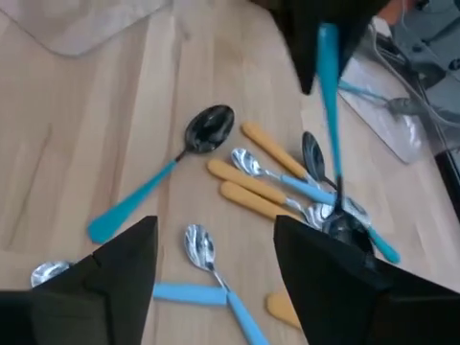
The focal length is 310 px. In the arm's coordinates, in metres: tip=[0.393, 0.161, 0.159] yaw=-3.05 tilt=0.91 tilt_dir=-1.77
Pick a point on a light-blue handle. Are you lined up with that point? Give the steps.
Light-blue handle: at (328, 86)
Where the gripper would land if it went straight down: (126, 290)
Offset right in the image ≈ 0.105 m
Offset up in the image ≈ 0.123 m
Image right, in the arm's axes = (cos(yaw), sin(yaw)) = (cos(-3.05), sin(-3.05)) = (-0.996, -0.091)
Image up, in the arm's axes = (-sin(yaw), cos(yaw)) = (0.091, -0.996)
Move = offset right · image right + offset up · image up = 0.105 · (-0.996, -0.091) + 0.123 · (0.091, -0.996) = (-0.093, -0.132) m
Goal = tip + move = (0.393, 0.161) + (-0.093, -0.132) = (0.300, 0.029) m
Distance to move = √((-0.093)² + (-0.132)²) = 0.161 m
Lined up (within 0.02 m)? 0.161 ≥ 0.02, so no
